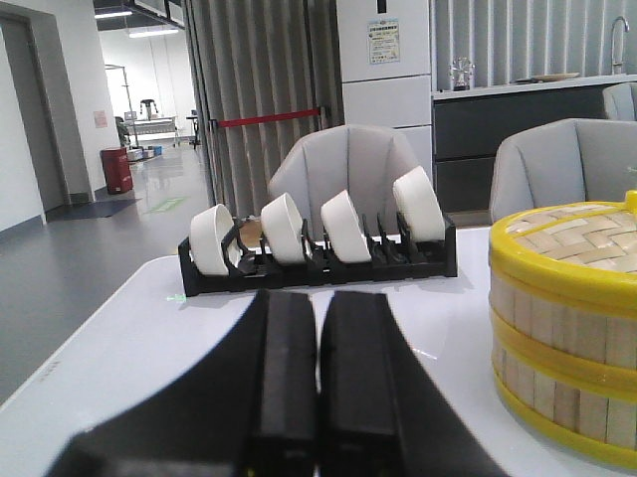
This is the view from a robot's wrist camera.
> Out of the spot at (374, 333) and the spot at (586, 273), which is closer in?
the spot at (374, 333)
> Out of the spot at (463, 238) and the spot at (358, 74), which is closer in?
the spot at (463, 238)
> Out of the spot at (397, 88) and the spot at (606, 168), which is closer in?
the spot at (606, 168)
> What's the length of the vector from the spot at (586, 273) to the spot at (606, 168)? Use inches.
33.5 inches
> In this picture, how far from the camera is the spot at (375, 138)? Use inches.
59.1 inches
